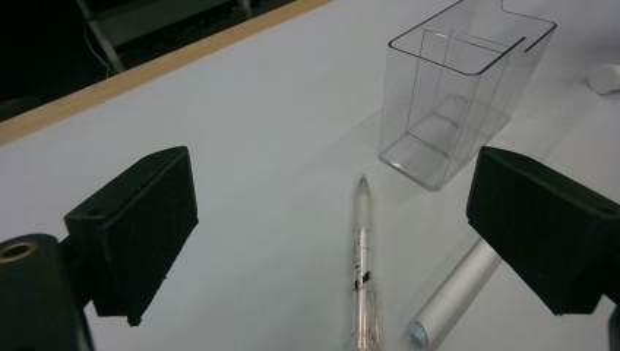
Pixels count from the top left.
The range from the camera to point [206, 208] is 25.8 centimetres.
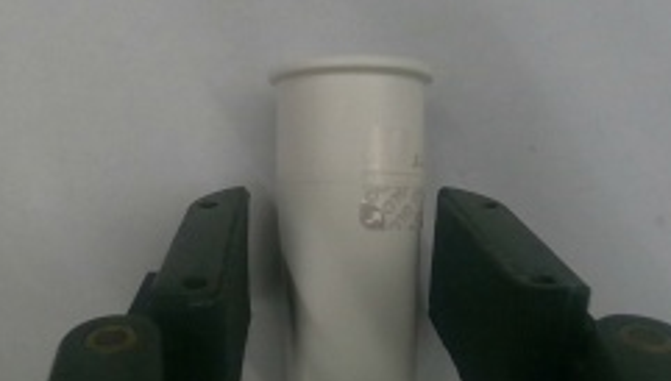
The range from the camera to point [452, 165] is 11.9 centimetres.
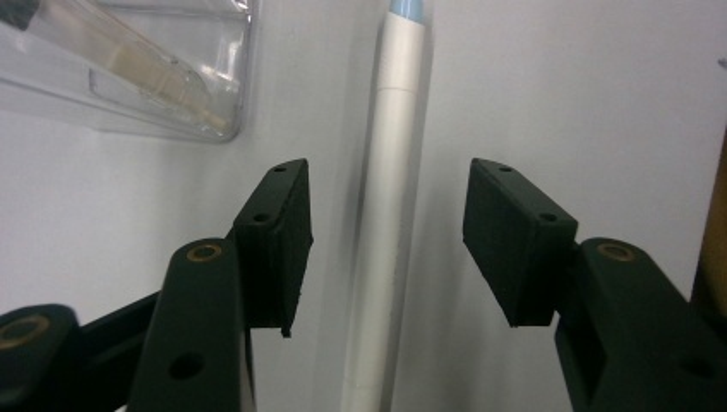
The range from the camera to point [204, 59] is 12.8 centimetres.
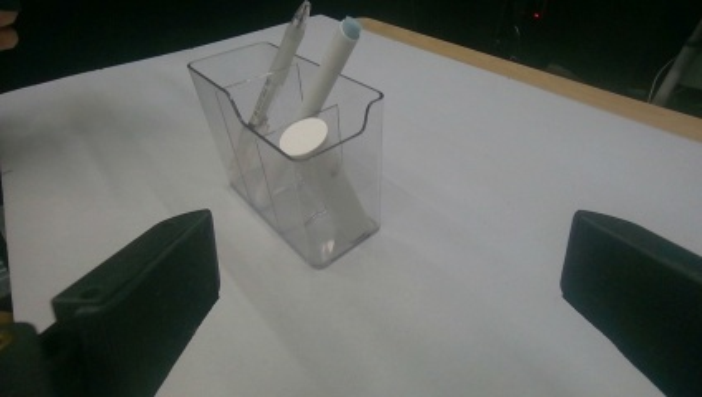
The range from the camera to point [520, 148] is 32.9 centimetres.
